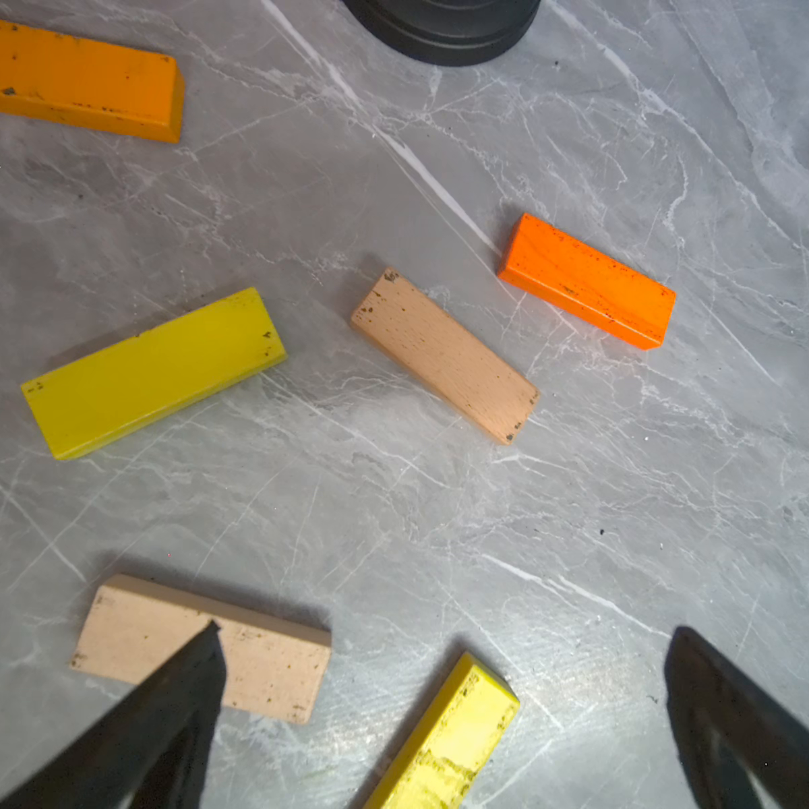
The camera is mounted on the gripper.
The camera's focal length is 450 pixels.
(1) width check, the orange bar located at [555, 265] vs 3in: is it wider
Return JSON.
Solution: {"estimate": false}
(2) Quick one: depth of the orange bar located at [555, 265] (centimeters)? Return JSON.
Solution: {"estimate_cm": 21.8}
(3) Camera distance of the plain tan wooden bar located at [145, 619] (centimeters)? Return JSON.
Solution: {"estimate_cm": 16.9}
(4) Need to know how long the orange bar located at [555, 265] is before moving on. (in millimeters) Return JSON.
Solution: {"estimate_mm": 89}
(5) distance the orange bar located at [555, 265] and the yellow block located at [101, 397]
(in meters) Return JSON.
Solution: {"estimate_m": 0.197}
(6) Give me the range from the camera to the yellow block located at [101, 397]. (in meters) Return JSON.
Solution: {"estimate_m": 0.171}
